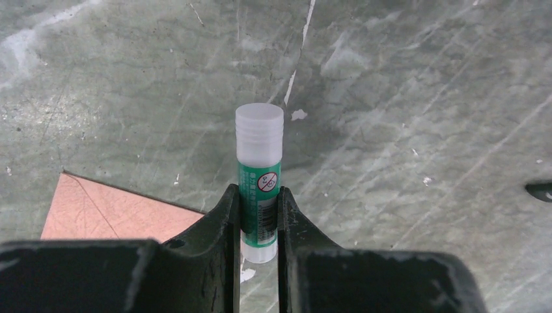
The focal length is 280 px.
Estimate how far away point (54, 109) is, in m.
0.123
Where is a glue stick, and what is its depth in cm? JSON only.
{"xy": [259, 117], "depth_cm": 10.8}
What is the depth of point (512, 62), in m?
0.164
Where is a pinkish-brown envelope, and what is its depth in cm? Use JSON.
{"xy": [96, 211], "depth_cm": 15.1}
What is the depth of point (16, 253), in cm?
3.3
